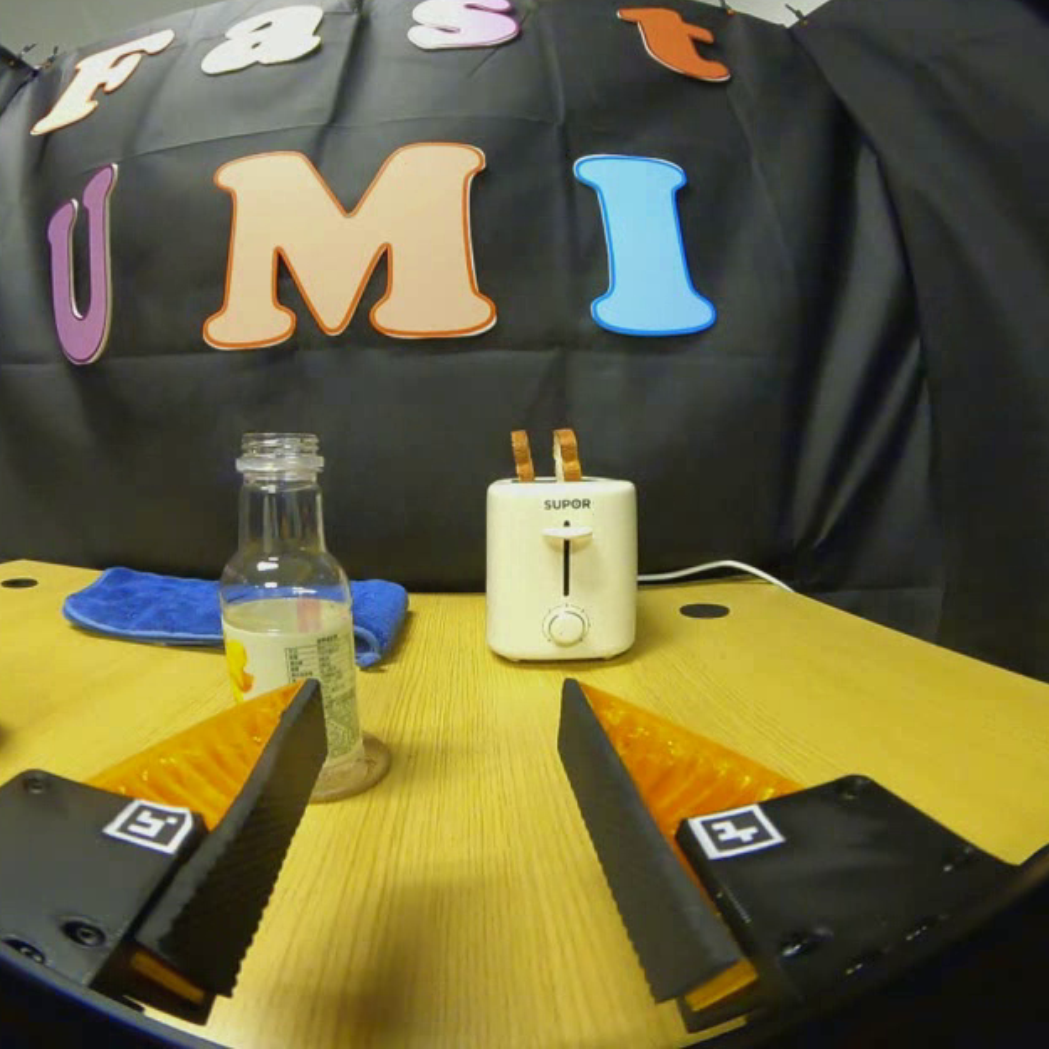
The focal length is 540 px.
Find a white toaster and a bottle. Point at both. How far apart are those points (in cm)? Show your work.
White toaster: pixel (559, 522), depth: about 37.5 cm
Bottle: pixel (282, 581), depth: about 19.5 cm
Gap across the image: about 13.9 cm
Depth gap = 37.5 - 19.5 = 18.0 cm
Total distance = sqrt(gap across the image^2 + depth gap^2) = sqrt(13.9^2 + 18.0^2) = 22.7 cm
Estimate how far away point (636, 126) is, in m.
0.555
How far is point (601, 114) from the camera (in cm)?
55.9
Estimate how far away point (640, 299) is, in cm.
56.9
